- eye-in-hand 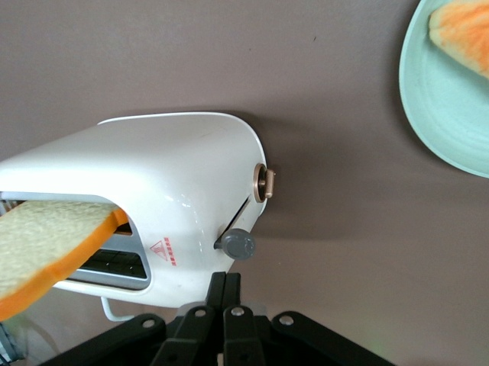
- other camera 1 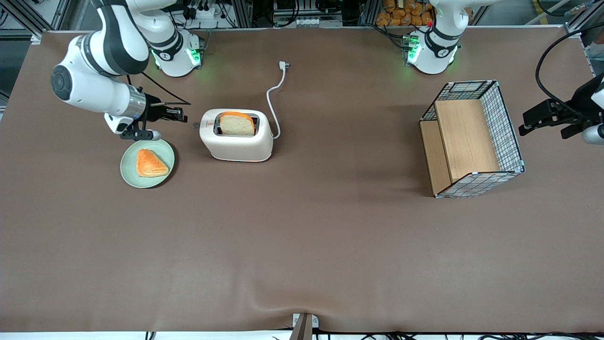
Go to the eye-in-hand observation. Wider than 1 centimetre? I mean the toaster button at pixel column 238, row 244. yes
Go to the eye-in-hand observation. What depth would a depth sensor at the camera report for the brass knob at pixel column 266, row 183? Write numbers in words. twenty-nine centimetres
